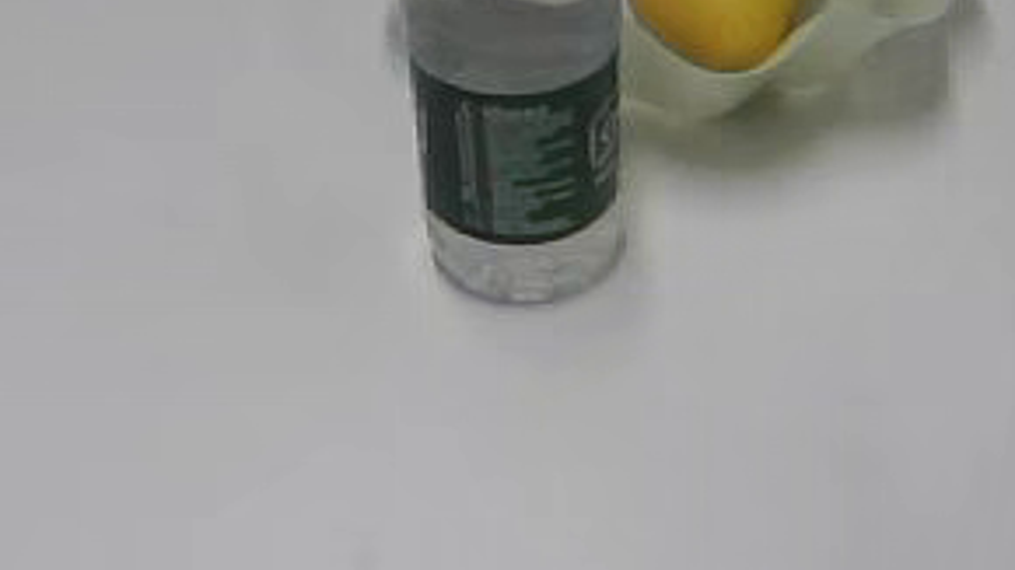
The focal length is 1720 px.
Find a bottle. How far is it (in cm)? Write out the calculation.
Pixel: (512, 15)
Edge pixels: (404, 19), (621, 19)
Apparent size = 621 − 404 = 217 px
Real size ≈ 5.7 cm
Distance from the camera = focal length × real size ÷ apparent size = 1720 × 5.7 ÷ 217 = 45.2 cm
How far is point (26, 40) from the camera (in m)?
0.608
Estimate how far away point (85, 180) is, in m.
0.554
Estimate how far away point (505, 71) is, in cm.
45.0
